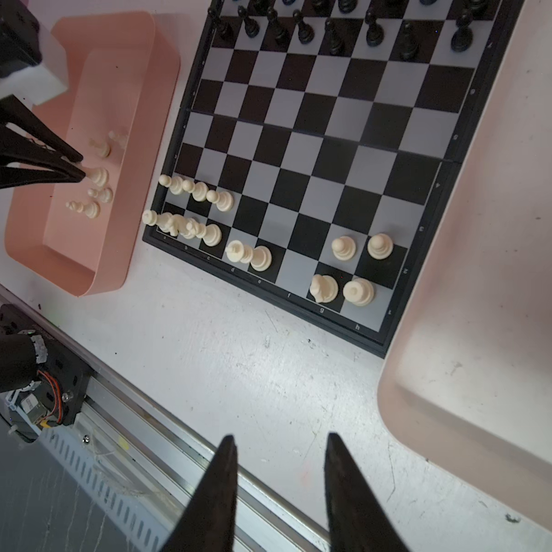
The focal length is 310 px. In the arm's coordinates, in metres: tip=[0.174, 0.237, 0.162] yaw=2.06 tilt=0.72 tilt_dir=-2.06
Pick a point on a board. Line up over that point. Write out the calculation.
Board: at (331, 140)
Going straight down, the gripper lands at: (363, 368)
Offset right in the picture ≈ -0.013 m
Offset up in the picture ≈ 0.156 m
Picture right, in the arm's axes = (cos(yaw), sin(yaw)) = (cos(2.06), sin(2.06)) = (-0.470, 0.883)
Picture up, in the arm's axes = (-sin(yaw), cos(yaw)) = (-0.883, -0.470)
Move = offset right × picture right + offset up × picture up = -0.013 × (-0.470, 0.883) + 0.156 × (-0.883, -0.470) = (-0.132, -0.085) m
New position = tip + move = (0.174, 0.237) + (-0.132, -0.085) = (0.042, 0.152) m
Length of the move = √((-0.132)² + (-0.085)²) = 0.157 m
Lined up already (within 0.02 m)? 0.157 ≥ 0.02, so no
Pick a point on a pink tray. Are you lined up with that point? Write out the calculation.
Pink tray: at (123, 60)
Going straight down, the gripper lands at: (363, 368)
Offset right in the picture ≈ -0.264 m
Offset up in the picture ≈ 0.315 m
Picture right, in the arm's axes = (cos(yaw), sin(yaw)) = (cos(2.06), sin(2.06)) = (-0.470, 0.883)
Picture up, in the arm's axes = (-sin(yaw), cos(yaw)) = (-0.883, -0.470)
Move = offset right × picture right + offset up × picture up = -0.264 × (-0.470, 0.883) + 0.315 × (-0.883, -0.470) = (-0.154, -0.381) m
New position = tip + move = (0.174, 0.237) + (-0.154, -0.381) = (0.020, -0.144) m
Length of the move = √((-0.154)² + (-0.381)²) = 0.411 m
Lined up (within 0.02 m)? 0.411 ≥ 0.02, so no
